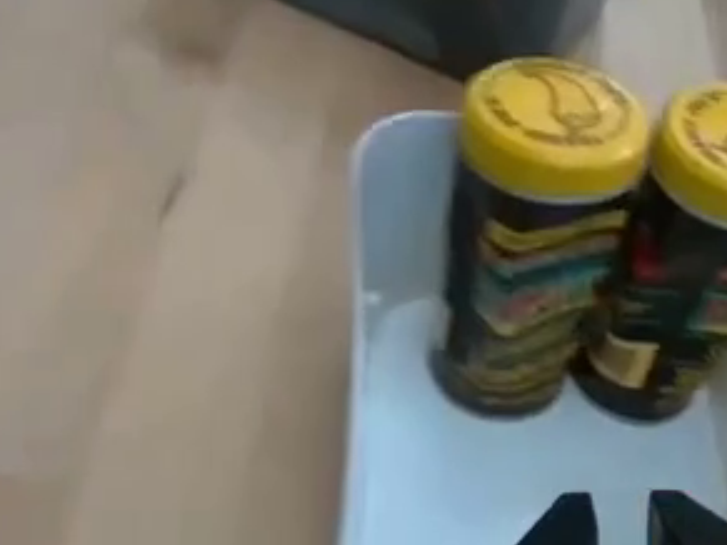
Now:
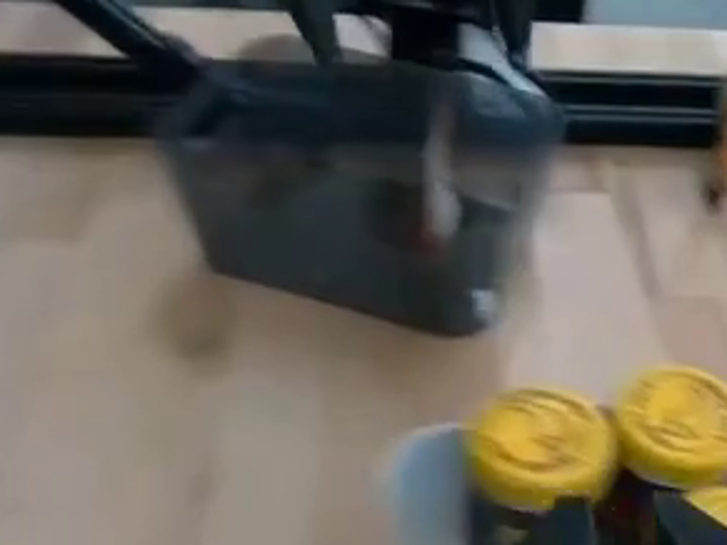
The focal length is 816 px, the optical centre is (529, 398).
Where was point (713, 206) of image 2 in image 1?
out of view
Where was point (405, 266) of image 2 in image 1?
out of view
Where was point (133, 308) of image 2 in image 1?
out of view
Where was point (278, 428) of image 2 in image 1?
[270, 152]
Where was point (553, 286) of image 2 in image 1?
[617, 64]
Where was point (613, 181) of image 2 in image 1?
out of view
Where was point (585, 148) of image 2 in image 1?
out of view
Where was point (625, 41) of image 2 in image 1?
out of view
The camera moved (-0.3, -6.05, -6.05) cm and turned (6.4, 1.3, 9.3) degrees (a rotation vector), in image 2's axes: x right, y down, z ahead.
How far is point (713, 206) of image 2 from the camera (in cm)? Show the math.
Match in image 1: out of view, so can't triangulate
Depth by eye ≈ 57.0 cm
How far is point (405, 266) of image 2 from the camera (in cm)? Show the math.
Match in image 1: out of view, so can't triangulate
Depth by eye ≈ 43.3 cm
